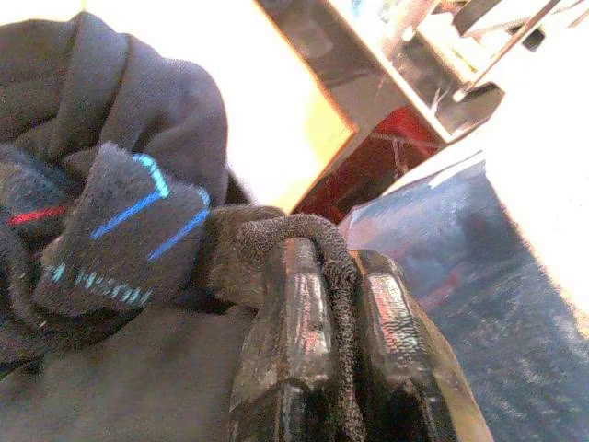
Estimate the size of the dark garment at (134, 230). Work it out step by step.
Actual size ≈ 4.9 cm
Opposite edges: (92, 310), (165, 173)
Apparent size = √((165 − 92)² + (310 − 173)²) = 155 px
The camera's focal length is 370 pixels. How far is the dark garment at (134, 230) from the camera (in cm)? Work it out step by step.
Depth = focal length × actual size / apparent size = 370 × 4.9 / 155 = 11.7 cm
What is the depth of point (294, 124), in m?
0.557
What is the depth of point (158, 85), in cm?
13.8
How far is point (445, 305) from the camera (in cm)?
35.6
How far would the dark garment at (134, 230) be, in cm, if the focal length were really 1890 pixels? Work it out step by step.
Depth = focal length × actual size / apparent size = 1890 × 4.9 / 155 = 59.7 cm
